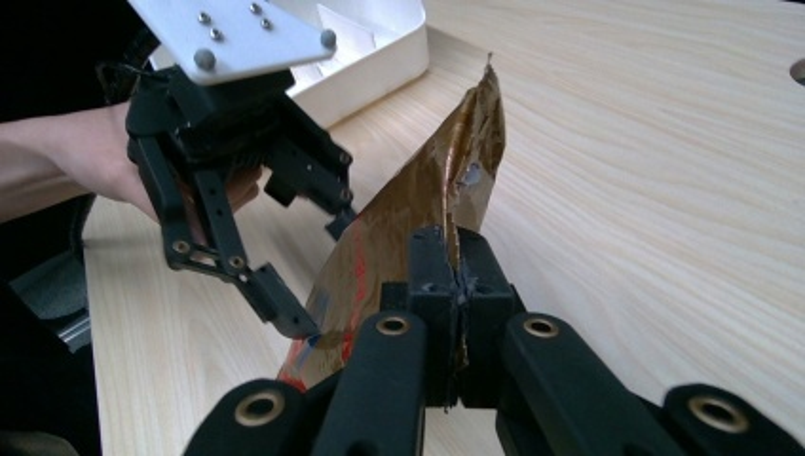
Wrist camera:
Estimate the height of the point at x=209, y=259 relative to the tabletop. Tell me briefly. It's 9.0 cm up.
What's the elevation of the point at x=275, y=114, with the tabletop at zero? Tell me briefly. It's 10.8 cm up.
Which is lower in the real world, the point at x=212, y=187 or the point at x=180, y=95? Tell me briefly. The point at x=212, y=187 is lower.
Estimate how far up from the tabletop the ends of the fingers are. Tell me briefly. The tips are 12.3 cm up.
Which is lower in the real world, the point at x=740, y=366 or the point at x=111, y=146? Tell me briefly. The point at x=740, y=366 is lower.
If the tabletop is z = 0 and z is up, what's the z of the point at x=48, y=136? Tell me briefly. Its height is 12.7 cm.
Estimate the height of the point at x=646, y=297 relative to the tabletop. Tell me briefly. Its height is 0.0 cm.
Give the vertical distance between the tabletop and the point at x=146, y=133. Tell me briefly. It's 13.6 cm up.
